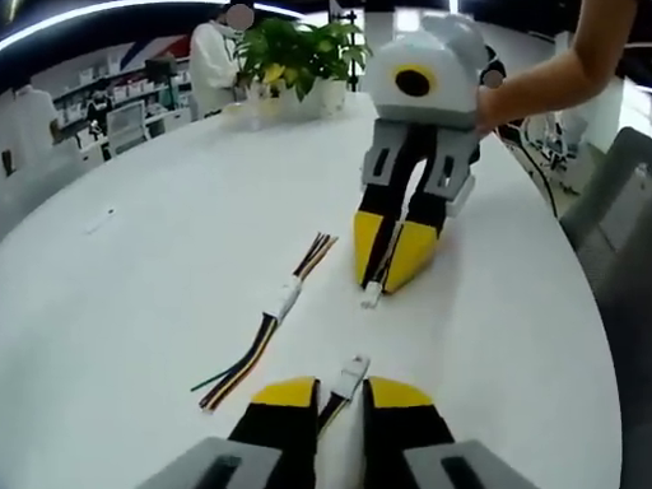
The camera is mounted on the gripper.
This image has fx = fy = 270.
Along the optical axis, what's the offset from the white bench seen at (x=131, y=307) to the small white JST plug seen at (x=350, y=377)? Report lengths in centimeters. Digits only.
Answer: -4.4
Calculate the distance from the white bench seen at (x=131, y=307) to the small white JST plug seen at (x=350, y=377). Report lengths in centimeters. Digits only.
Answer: 17.2
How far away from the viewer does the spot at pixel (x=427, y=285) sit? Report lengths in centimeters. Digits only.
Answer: 17.6
